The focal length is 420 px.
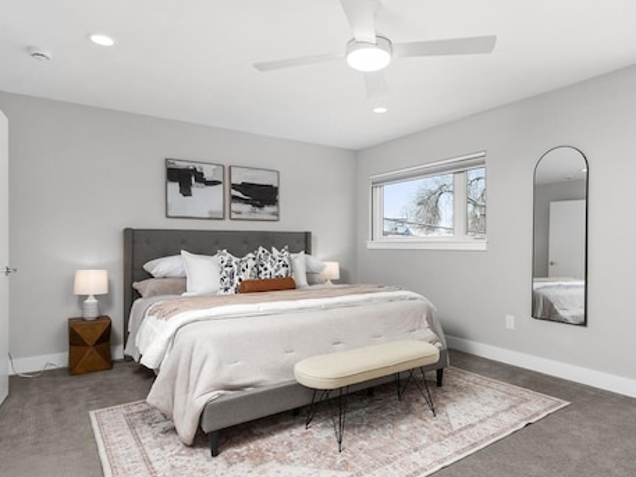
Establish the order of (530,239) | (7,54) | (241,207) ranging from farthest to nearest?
(241,207) > (530,239) > (7,54)

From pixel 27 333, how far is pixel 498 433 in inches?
151

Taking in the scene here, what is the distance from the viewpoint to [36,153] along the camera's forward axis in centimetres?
377

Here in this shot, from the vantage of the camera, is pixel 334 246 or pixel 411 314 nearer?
pixel 411 314

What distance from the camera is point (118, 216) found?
162 inches

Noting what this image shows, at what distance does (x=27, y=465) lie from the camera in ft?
6.86

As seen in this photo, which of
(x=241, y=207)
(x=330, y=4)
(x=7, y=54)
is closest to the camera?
(x=330, y=4)

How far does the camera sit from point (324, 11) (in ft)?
7.72

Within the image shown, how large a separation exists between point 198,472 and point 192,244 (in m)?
2.71

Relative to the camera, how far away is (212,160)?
15.2 ft

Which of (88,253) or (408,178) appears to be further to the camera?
(408,178)

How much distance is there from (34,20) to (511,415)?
3733 mm

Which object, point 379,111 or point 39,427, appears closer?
point 39,427

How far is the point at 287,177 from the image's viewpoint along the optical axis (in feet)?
16.8

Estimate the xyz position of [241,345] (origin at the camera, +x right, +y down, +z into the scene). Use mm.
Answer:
(-431, 609, 2370)

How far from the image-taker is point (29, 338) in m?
3.71

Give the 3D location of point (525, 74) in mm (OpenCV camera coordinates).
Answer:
(1568, -1237, 3154)

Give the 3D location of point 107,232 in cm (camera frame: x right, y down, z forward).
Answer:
(-199, -5, 405)

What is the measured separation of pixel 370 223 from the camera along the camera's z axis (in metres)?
5.46

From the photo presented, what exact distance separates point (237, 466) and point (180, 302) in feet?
4.08

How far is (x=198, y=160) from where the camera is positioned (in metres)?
4.54

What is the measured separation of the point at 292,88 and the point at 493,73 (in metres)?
1.56

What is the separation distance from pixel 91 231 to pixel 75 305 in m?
0.69
